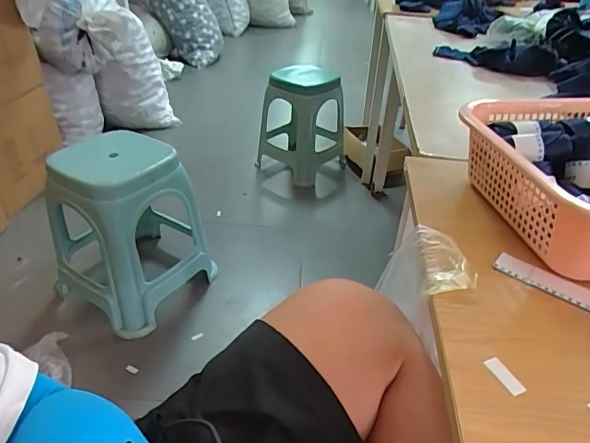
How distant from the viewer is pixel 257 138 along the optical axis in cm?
244.5

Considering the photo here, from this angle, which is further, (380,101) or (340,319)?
(380,101)

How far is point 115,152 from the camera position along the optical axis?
4.127ft

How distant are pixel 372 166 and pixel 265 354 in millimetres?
1983

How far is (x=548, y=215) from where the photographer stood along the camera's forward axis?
450 mm

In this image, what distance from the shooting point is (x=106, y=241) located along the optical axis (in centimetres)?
120.0

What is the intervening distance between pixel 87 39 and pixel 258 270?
3.985ft

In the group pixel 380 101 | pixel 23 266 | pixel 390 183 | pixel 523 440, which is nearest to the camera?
pixel 523 440

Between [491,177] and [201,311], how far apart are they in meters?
1.16

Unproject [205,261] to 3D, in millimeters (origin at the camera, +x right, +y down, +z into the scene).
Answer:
(-309, 139, 1525)

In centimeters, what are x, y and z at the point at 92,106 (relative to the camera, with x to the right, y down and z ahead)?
(-91.9, -52.1, 199.7)

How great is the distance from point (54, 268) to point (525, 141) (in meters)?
1.51

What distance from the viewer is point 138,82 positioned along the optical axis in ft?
7.41

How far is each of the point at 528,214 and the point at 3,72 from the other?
1.72 metres

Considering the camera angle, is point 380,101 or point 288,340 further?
point 380,101

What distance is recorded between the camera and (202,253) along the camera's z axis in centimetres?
150.2

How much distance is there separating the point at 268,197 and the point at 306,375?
1710mm

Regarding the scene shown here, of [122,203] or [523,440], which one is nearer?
[523,440]

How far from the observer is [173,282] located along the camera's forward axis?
1.44 meters

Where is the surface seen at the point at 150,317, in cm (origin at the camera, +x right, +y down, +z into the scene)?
(-44.0, 29.2, 134.1)

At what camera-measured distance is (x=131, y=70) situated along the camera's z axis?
2.22 meters

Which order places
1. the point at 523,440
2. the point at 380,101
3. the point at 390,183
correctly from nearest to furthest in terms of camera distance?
1. the point at 523,440
2. the point at 390,183
3. the point at 380,101

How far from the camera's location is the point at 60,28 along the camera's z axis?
1.70 m
